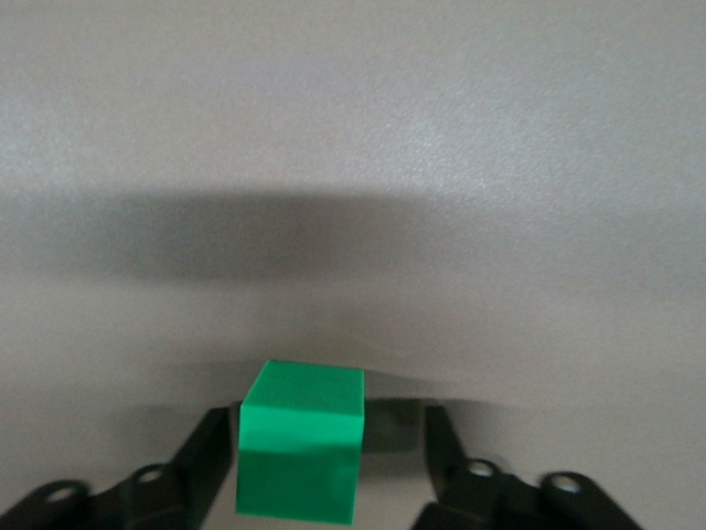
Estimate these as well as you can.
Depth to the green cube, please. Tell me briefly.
12.1 cm, roughly.

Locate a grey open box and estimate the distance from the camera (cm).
I don't see the grey open box anywhere in the frame.

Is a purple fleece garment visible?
No.

